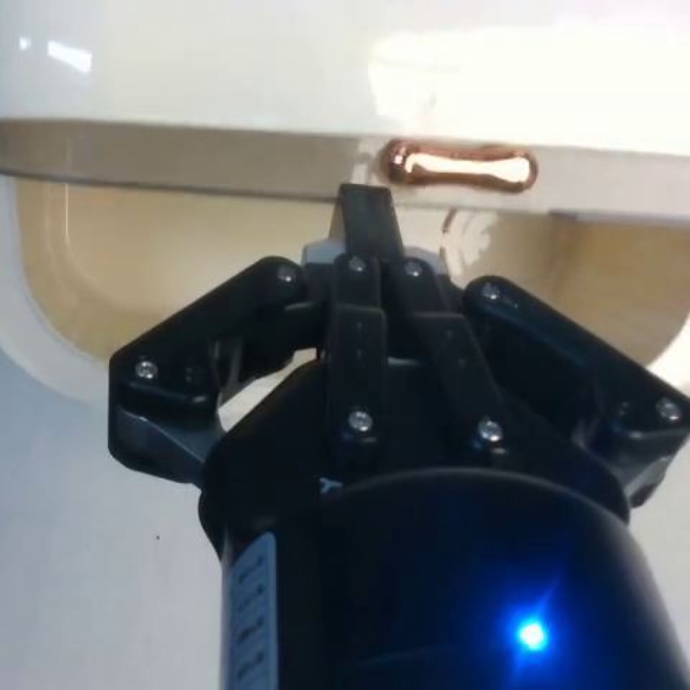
Width-wise, the copper handle seen at x=460, y=166 comes in at 0.4 inches.
The real-world length of the copper handle seen at x=460, y=166 comes to approximately 1.8 inches.
